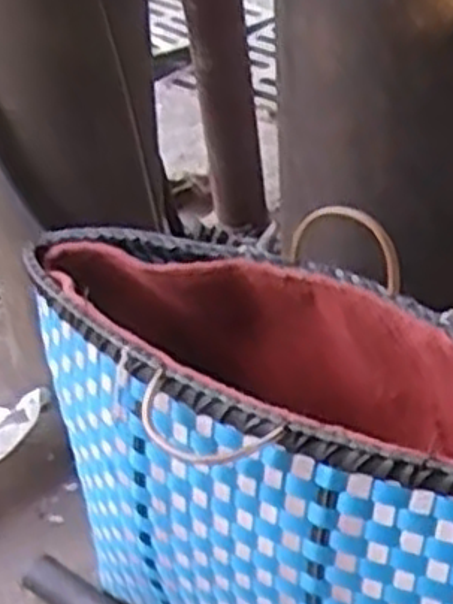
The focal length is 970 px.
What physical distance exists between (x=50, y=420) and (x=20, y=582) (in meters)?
0.280

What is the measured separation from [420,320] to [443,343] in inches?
1.11

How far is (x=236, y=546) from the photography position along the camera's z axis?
29.68 inches

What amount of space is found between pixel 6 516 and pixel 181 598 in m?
0.394

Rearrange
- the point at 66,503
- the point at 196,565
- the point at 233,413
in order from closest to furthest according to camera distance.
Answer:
1. the point at 233,413
2. the point at 196,565
3. the point at 66,503

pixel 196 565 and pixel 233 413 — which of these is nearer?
pixel 233 413

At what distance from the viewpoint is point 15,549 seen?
1132mm

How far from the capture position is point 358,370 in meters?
0.891

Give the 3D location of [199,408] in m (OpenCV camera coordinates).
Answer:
(-0.021, 0.083, 0.744)

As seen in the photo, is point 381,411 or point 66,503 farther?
point 66,503

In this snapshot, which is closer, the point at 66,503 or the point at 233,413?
the point at 233,413

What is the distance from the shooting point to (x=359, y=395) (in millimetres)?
920

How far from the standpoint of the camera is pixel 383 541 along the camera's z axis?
2.224ft

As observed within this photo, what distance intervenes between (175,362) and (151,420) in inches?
2.01

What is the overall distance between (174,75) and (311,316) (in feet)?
4.727

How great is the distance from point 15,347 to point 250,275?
0.690 metres

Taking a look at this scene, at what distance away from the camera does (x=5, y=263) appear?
1434 mm

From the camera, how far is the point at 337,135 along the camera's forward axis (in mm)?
957

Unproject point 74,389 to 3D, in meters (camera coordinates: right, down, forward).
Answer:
(-0.135, 0.079, 0.875)

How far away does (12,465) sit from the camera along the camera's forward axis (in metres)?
1.224

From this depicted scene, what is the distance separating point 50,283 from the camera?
898 mm

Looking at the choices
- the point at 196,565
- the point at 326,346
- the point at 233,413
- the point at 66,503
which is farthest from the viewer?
the point at 66,503

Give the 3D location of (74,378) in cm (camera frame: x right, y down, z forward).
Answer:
(-13.5, 7.0, 87.3)
